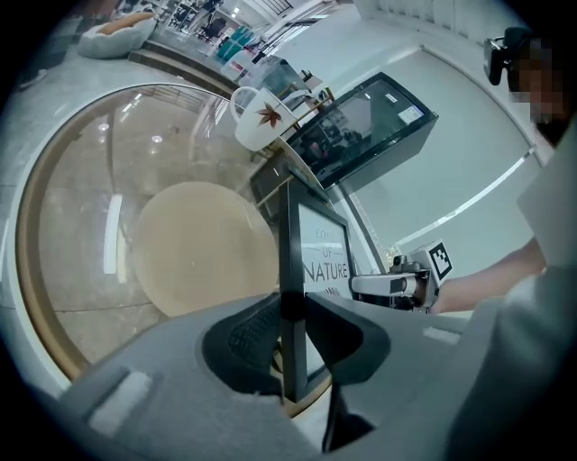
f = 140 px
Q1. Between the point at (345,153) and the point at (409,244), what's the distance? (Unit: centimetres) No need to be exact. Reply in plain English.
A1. That's roughly 93 centimeters.

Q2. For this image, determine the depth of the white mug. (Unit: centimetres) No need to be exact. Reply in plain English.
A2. Looks like 17 centimeters.

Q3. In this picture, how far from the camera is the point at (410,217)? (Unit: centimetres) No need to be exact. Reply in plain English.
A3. It's roughly 90 centimeters from the lens.

